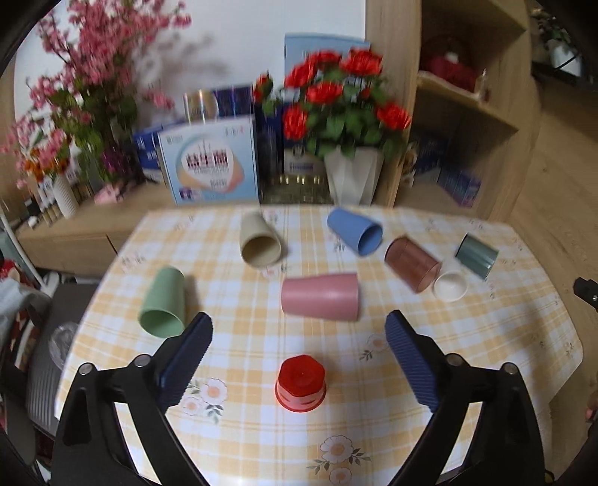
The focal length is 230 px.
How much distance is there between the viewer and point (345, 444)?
0.199m

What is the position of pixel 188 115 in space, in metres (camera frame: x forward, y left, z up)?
(0.570, 0.340, 0.412)

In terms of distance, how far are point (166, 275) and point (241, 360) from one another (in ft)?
0.583

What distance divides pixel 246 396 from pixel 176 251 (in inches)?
13.19

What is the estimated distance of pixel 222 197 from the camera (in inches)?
25.53

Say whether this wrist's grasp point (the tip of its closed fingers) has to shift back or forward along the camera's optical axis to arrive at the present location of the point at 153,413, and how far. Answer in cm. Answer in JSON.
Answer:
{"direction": "back", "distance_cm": 8.7}

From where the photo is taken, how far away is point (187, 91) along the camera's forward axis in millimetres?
650

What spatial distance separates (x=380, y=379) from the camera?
0.264m

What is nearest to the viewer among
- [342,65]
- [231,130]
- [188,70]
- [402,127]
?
[342,65]

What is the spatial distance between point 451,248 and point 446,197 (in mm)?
373

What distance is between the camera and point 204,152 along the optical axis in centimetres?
55.1

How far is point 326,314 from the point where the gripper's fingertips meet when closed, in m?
0.193

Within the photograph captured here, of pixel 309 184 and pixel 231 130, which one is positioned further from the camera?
pixel 309 184

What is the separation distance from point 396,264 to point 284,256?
0.212 meters

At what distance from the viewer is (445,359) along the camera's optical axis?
0.224ft

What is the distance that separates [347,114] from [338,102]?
0.029 m

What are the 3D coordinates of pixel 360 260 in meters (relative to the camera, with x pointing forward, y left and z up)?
(0.440, -0.122, -0.023)

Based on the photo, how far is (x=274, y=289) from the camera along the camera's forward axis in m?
0.386

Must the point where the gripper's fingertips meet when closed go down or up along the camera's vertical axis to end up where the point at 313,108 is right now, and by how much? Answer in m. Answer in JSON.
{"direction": "up", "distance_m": 0.315}

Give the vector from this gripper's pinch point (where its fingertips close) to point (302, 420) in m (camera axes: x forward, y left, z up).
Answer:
(0.095, -0.006, -0.177)

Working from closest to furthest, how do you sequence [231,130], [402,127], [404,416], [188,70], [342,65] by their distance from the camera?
[404,416] → [342,65] → [402,127] → [231,130] → [188,70]

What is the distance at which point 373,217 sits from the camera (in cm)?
55.1

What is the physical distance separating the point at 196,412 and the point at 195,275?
249 mm

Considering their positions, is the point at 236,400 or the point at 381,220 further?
the point at 381,220

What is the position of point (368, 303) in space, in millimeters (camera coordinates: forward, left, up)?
(364, -119, -91)

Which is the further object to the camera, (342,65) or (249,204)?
(249,204)

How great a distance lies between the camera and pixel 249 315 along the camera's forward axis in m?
0.344
